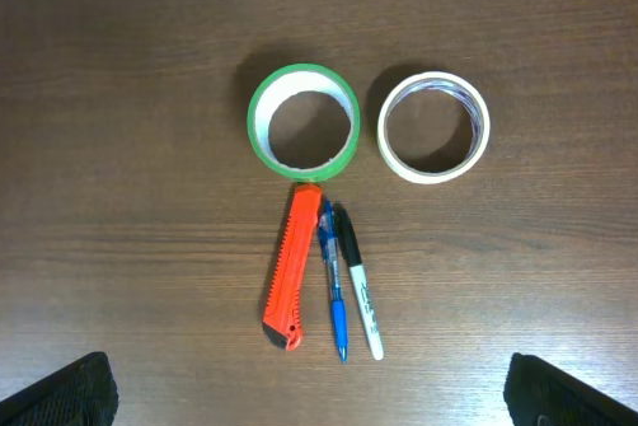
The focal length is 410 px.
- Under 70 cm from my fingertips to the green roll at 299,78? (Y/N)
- Y
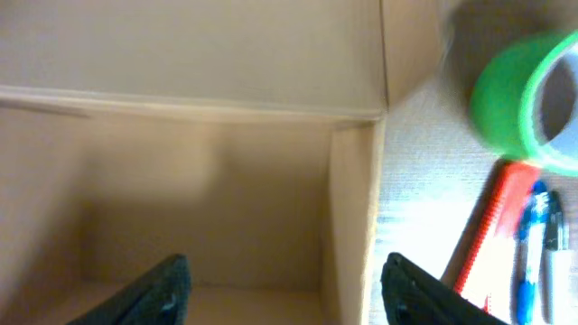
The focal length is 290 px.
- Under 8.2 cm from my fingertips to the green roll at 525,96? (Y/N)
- N
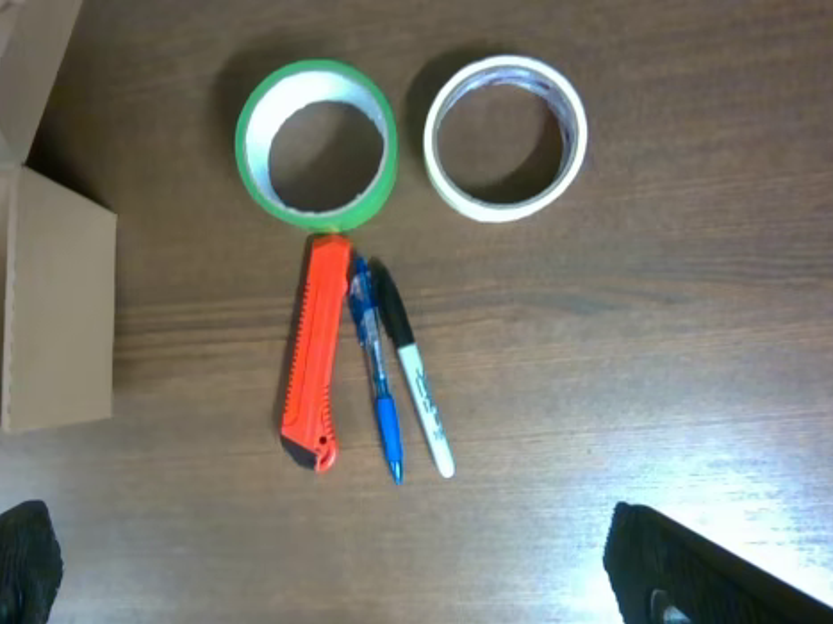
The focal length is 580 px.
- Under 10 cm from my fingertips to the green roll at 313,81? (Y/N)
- N
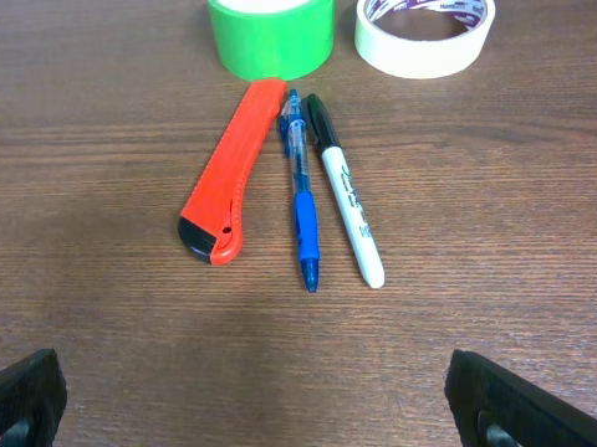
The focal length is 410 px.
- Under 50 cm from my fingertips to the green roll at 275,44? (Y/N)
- Y
